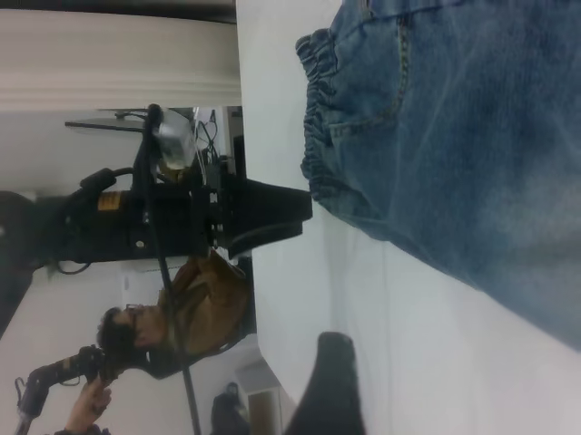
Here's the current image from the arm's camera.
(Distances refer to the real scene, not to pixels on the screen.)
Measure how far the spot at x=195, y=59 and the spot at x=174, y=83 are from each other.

5.3 centimetres.

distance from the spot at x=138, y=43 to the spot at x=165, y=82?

6.8 centimetres.

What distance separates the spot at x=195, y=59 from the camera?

89.8 centimetres.

